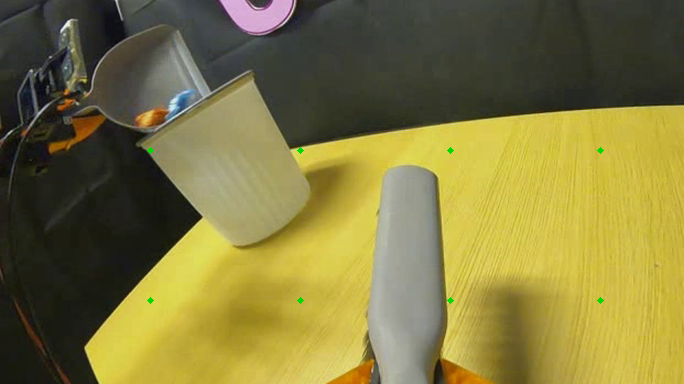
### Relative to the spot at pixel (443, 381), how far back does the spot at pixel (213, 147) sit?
31.4 centimetres

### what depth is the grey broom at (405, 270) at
13.7 centimetres

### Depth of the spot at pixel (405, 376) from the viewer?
10.2 centimetres

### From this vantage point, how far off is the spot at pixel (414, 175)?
18.0 centimetres

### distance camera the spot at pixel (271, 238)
50.1 centimetres

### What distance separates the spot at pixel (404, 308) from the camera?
12.3 centimetres

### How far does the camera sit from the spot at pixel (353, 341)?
27.6 centimetres

